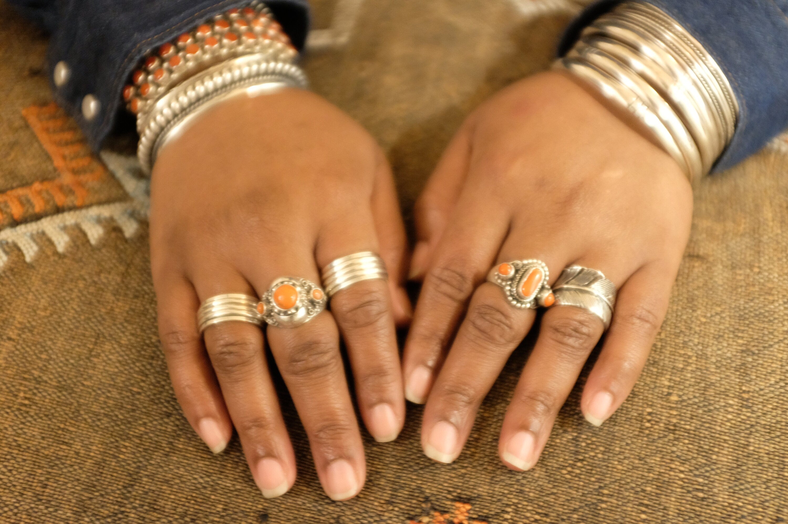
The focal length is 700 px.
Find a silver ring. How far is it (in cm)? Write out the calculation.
Pixel: (523, 283)
Endpoints: (492, 269), (554, 297)
Apparent size = √((554 − 492)² + (297 − 269)²) = 68 px
Physical size ≈ 2.3 cm
Distance from the camera = focal length × physical size / apparent size = 700 × 2.3 / 68 = 23.7 cm
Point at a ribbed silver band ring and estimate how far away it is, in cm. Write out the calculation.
Pixel: (352, 271)
Endpoints: (323, 280), (383, 262)
Apparent size = √((383 − 323)² + (280 − 262)²) = 63 px
Physical size ≈ 2.1 cm
Distance from the camera = focal length × physical size / apparent size = 700 × 2.1 / 63 = 23.3 cm
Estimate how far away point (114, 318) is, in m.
0.250
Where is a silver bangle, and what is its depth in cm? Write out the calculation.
Pixel: (208, 92)
Endpoints: (140, 133), (293, 64)
Apparent size = √((293 − 140)² + (133 − 64)²) = 168 px
Physical size ≈ 6.4 cm
Distance from the camera = focal length × physical size / apparent size = 700 × 6.4 / 168 = 26.7 cm
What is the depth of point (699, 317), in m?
0.247
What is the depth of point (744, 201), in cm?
28.0
